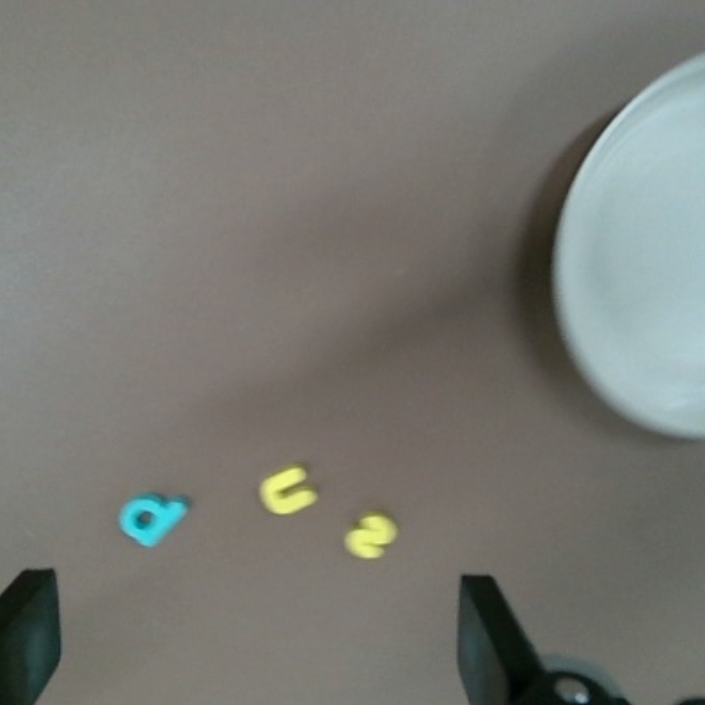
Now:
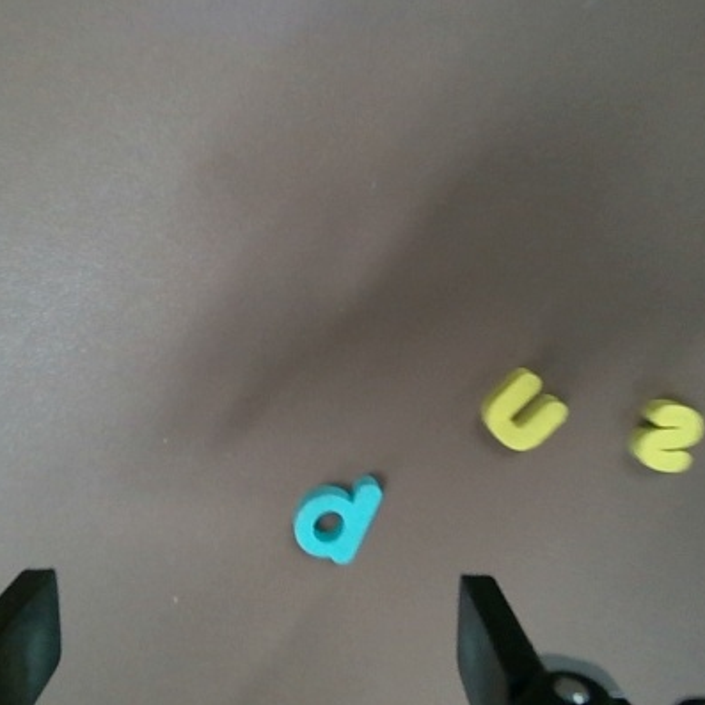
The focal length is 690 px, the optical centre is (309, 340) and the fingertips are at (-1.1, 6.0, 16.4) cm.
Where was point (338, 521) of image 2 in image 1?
[151, 519]
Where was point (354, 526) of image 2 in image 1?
[161, 525]
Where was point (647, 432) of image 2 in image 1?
[360, 528]
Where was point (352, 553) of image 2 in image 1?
[154, 541]
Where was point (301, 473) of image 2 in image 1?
[136, 480]
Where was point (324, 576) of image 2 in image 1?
[132, 550]
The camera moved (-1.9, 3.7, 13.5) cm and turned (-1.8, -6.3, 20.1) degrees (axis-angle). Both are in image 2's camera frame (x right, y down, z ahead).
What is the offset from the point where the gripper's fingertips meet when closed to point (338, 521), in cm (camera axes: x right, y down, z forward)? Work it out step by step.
In image 1: (151, 519)
Lens distortion: small
Without the rotation = (151, 519) rotated by (1.8, 6.3, -20.1) degrees = (294, 523)
Parallax in x = 294 - 338 = -44 px
Pixels from centre = 294 - 309 = -15 px
Depth = (focal length × move right - pixels from centre × move ahead) / parallax = (690 × (-1.9) - (-15) × 13.5) / (-44) = (-1311 - (-202.5)) / (-44) = -1108.5 / (-44) = 25.2 cm
Right of the camera = (x - centre x) × depth / focal length = (338 - 309) × 25.2 / 690 = 1.1 cm
Down from the camera = (y - centre y) × depth / focal length = (521 - 340) × 25.2 / 690 = 6.6 cm
From the fingertips = (right, down, depth) - fingertips = (1.1, 6.6, 25.2) - (-1.1, 6.0, 16.4) = (2.2, 0.6, 8.8) cm
Is that point where the fingertips would close? no
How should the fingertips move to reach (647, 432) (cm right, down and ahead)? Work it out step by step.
In image 1: (360, 528)
Lens distortion: small
Without the rotation = (360, 528) rotated by (1.8, 6.3, -20.1) degrees = (494, 466)
Parallax in x = 494 - 647 = -153 px
Pixels from centre = 494 - 309 = 185 px
Depth = (focal length × move right - pixels from centre × move ahead) / parallax = (690 × (-1.9) - 185 × 13.5) / (-153) = (-1311 - 2497.5) / (-153) = -3808.5 / (-153) = 24.9 cm
Right of the camera = (x - centre x) × depth / focal length = (647 - 309) × 24.9 / 690 = 12.2 cm
Down from the camera = (y - centre y) × depth / focal length = (432 - 340) × 24.9 / 690 = 3.3 cm
From the fingertips = (right, down, depth) - fingertips = (12.2, 3.3, 24.9) - (-1.1, 6.0, 16.4) = (13.3, -2.7, 8.5) cm
Is that point where the fingertips would close? no
